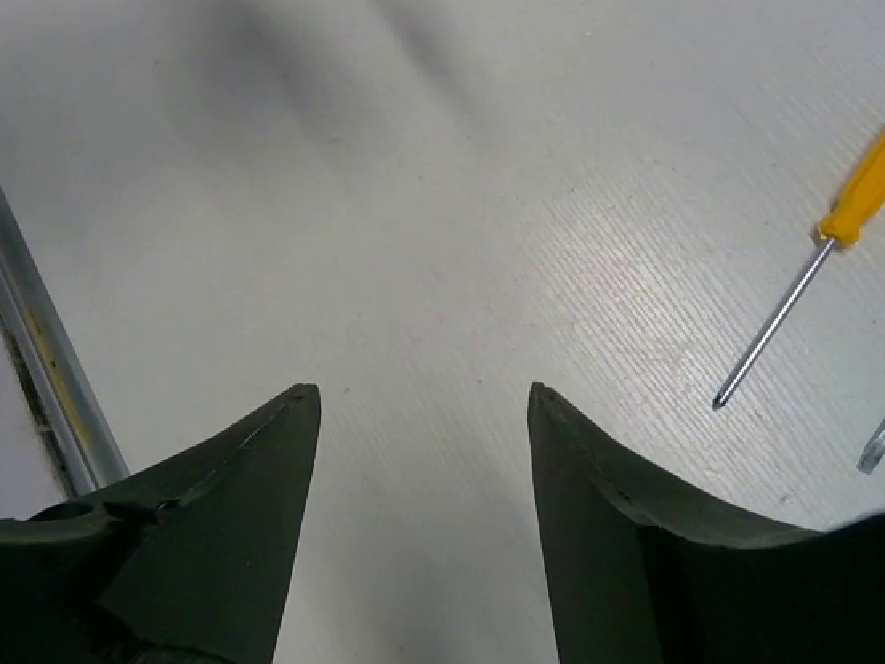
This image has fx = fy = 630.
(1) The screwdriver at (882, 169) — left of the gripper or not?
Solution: No.
